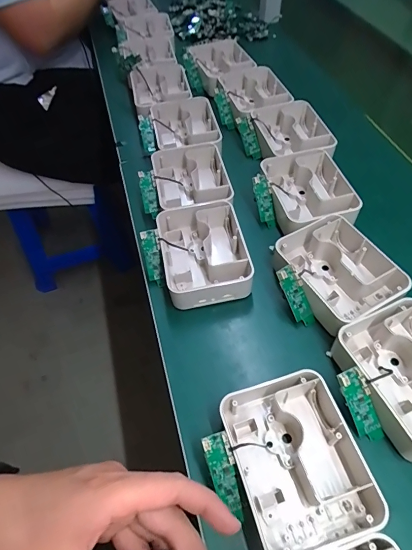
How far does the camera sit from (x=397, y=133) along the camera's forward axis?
871mm

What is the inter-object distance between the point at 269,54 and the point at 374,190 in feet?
1.451

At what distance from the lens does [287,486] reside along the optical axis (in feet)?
1.052

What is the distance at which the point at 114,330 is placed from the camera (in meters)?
1.247

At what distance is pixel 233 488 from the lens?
1.007 feet

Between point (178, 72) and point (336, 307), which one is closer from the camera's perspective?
point (336, 307)

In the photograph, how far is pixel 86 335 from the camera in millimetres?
1262

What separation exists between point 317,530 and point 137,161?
0.533 m

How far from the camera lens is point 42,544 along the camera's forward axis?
0.201 metres

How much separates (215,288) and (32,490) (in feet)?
0.811

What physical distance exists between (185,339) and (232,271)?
0.309 feet

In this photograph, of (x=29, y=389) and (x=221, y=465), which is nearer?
(x=221, y=465)

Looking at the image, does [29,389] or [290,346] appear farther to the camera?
[29,389]

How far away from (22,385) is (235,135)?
3.474 feet

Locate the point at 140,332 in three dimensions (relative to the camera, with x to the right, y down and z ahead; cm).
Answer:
(-21.7, 18.9, 122.0)

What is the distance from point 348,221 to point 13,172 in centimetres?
86.9

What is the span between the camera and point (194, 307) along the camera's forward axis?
0.432 m

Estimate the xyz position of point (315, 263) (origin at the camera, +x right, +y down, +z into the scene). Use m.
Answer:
(0.133, -0.014, 0.449)

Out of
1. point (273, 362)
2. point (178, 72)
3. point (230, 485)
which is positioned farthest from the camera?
point (178, 72)

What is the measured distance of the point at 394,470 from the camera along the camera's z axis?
0.331m

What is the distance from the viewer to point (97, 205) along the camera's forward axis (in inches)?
43.87

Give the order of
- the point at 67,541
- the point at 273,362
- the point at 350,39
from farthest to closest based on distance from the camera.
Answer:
the point at 350,39 > the point at 273,362 > the point at 67,541

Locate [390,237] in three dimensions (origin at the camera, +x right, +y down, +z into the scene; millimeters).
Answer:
(243, -50, 488)
